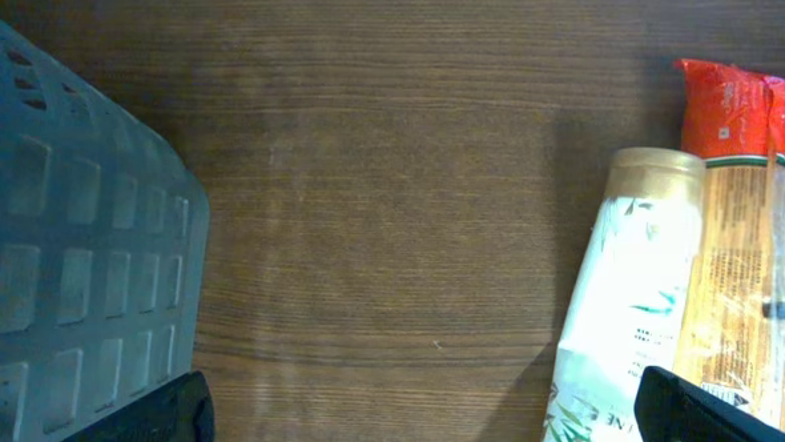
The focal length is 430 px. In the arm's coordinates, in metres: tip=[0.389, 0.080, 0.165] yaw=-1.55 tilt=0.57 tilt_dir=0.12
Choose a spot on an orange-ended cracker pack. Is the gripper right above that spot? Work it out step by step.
Orange-ended cracker pack: at (761, 119)
Going straight down, the gripper lands at: (443, 326)
Gap right in the picture ≈ 0.171 m
Gap up in the picture ≈ 0.113 m
Picture right, in the arm's axes = (cos(yaw), sin(yaw)) = (cos(-1.55), sin(-1.55)) = (0.021, -1.000)
Picture up, in the arm's axes = (-sin(yaw), cos(yaw)) = (1.000, 0.021)
Move = gap right × picture right + gap up × picture up = 0.171 × (0.021, -1.000) + 0.113 × (1.000, 0.021) = (0.117, -0.169) m
Goal = tip + move = (0.389, 0.080) + (0.117, -0.169) = (0.506, -0.089) m
Distance to move = √(0.117² + (-0.169)²) = 0.206 m
Lined up (within 0.02 m)? 0.206 ≥ 0.02, so no
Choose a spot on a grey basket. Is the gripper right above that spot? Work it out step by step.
Grey basket: at (104, 208)
Going straight down, the gripper lands at: (443, 326)
Gap right in the picture ≈ -0.131 m
Gap up in the picture ≈ 0.054 m
Picture right, in the arm's axes = (cos(yaw), sin(yaw)) = (cos(-1.55), sin(-1.55)) = (0.021, -1.000)
Picture up, in the arm's axes = (-sin(yaw), cos(yaw)) = (1.000, 0.021)
Move = gap right × picture right + gap up × picture up = -0.131 × (0.021, -1.000) + 0.054 × (1.000, 0.021) = (0.051, 0.132) m
Goal = tip + move = (0.389, 0.080) + (0.051, 0.132) = (0.440, 0.212) m
Distance to move = √(0.051² + 0.132²) = 0.142 m
Lined up (within 0.02 m)? 0.142 ≥ 0.02, so no
